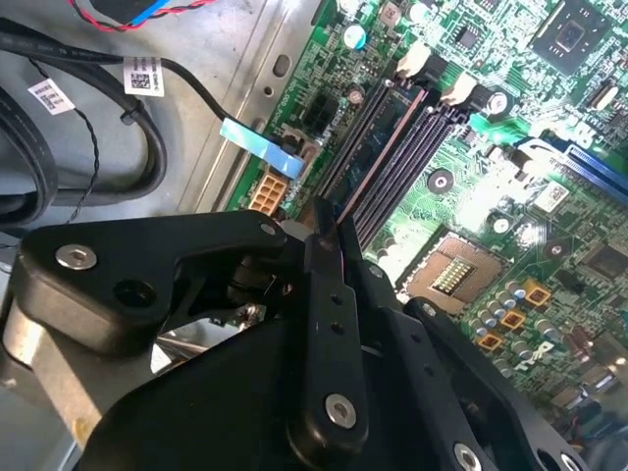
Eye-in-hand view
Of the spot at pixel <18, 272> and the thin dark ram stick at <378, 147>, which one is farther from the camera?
It would be the thin dark ram stick at <378, 147>.
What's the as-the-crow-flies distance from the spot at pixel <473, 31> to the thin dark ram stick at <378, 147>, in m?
Around 0.055 meters.
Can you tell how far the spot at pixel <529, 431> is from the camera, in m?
Its depth is about 0.080 meters.
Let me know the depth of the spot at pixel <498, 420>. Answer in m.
Roughly 0.085 meters from the viewpoint.
